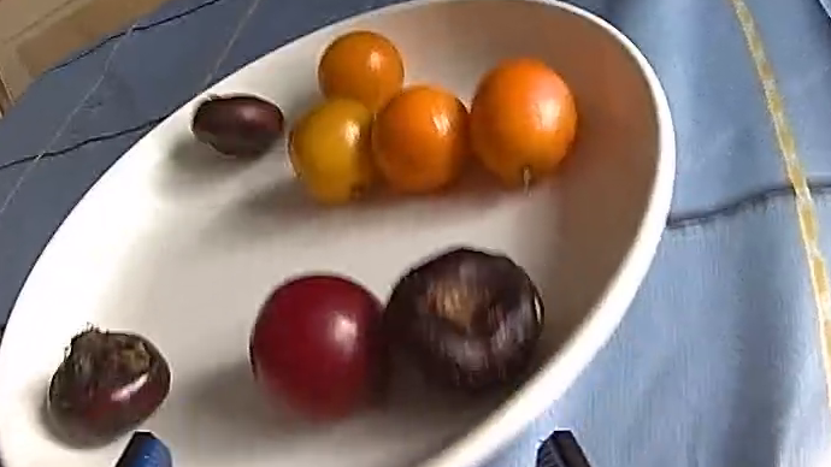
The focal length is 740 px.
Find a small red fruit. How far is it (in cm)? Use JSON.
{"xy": [322, 326], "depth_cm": 19.1}
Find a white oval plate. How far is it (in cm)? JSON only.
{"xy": [174, 249], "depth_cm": 32.4}
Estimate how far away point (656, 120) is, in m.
0.195
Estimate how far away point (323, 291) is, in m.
0.196
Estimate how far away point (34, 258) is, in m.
0.407
